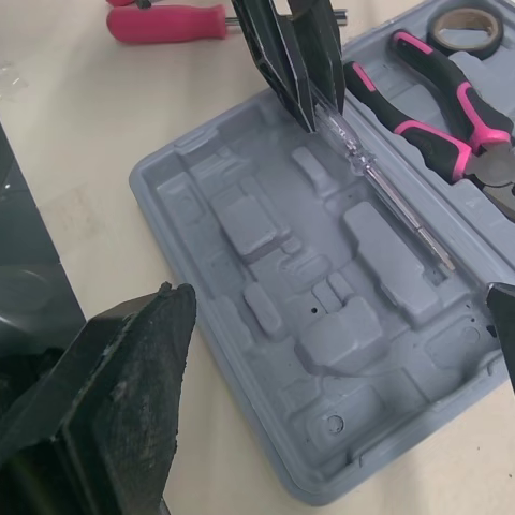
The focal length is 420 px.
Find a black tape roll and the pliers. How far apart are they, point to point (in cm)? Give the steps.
Black tape roll: pixel (474, 18), depth ≈ 25.9 cm
Pliers: pixel (510, 181), depth ≈ 19.9 cm
Gap in the image plane ≈ 11.3 cm
Depth gap = 25.9 − 19.9 = 6.0 cm
Straight-line distance = √(gap in the image plane² + depth gap²) = √(11.3² + 6.0²) = 12.8 cm
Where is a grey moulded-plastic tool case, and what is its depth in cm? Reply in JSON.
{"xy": [350, 346], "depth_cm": 17.9}
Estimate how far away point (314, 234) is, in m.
0.21
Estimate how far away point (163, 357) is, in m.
0.08
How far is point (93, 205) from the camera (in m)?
0.25
